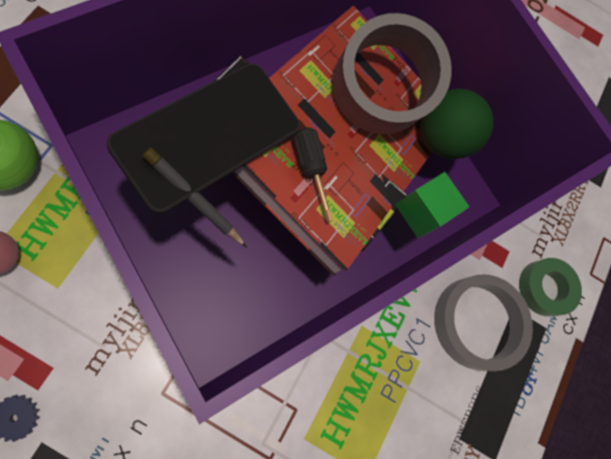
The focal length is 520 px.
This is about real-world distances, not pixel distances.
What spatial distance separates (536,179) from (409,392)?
248 millimetres

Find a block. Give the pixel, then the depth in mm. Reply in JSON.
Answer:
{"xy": [431, 205], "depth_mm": 454}

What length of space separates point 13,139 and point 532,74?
0.467 meters

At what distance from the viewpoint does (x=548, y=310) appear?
0.565 meters

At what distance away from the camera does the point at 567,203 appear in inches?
24.59

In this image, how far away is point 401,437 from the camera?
519mm

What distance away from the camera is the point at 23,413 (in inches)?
17.35

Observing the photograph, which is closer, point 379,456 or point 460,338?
point 379,456

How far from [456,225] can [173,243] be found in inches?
12.02

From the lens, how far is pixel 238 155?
407 mm

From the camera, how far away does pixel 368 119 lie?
1.505ft

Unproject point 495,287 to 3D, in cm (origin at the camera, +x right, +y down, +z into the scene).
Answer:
(19.8, 6.0, 55.6)

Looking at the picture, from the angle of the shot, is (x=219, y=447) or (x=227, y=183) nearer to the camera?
(x=219, y=447)

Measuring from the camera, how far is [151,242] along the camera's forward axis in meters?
0.506

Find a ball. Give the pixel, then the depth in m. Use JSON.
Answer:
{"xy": [458, 125], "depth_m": 0.480}

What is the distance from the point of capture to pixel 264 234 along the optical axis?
1.748ft

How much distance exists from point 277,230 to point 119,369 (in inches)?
7.88

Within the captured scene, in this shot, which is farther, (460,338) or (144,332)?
(460,338)

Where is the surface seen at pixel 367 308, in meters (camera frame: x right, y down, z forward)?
(0.042, 0.054, 0.364)
